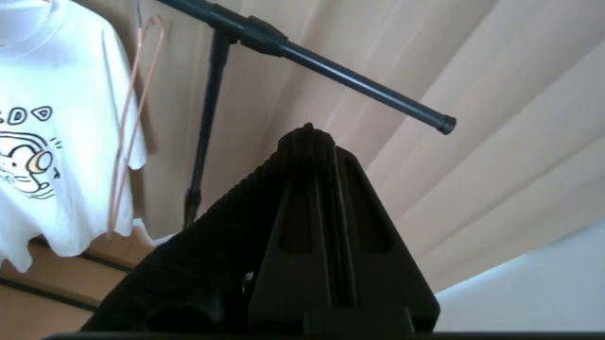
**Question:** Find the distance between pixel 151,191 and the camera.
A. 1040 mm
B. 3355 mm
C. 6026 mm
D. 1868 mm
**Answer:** A

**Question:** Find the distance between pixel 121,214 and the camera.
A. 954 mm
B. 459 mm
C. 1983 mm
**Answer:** A

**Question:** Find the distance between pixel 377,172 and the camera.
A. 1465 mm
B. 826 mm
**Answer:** B

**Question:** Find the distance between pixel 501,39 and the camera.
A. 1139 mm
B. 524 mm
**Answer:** B

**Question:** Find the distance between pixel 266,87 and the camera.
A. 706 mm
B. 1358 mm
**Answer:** A

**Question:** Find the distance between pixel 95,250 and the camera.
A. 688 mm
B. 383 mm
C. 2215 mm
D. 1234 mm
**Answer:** D

